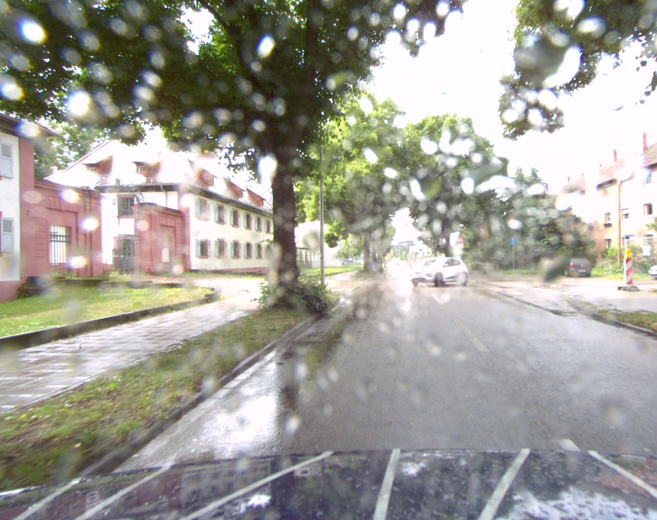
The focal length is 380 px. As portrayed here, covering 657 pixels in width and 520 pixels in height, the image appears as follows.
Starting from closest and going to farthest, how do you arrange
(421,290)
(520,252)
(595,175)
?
(421,290), (520,252), (595,175)

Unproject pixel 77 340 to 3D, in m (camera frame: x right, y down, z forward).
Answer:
(-4.75, 1.58, 8.57)

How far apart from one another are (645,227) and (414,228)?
29781 mm

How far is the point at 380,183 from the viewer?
29179 millimetres

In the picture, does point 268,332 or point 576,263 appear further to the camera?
point 576,263

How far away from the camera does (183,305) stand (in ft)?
41.2

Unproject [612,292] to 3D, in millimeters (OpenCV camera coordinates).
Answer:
(11377, 1293, 13473)

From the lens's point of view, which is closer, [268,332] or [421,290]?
[268,332]

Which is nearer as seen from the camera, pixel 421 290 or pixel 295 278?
pixel 295 278

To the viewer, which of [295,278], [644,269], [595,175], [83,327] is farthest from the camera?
[595,175]

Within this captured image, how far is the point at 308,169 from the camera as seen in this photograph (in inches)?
395

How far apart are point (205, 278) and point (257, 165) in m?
16.4

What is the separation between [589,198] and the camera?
39.3 m

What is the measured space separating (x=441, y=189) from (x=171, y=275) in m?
26.0

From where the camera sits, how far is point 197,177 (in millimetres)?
33633

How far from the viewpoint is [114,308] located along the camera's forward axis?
12.0 metres

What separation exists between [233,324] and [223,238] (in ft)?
87.8

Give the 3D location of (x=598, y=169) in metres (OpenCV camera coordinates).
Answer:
(34.96, -11.66, 43.79)

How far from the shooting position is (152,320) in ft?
35.2

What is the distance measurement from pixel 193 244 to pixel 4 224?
13.6 meters

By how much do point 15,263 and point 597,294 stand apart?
22831 millimetres

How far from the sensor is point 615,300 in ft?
36.5

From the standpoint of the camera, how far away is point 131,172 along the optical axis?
1235 inches
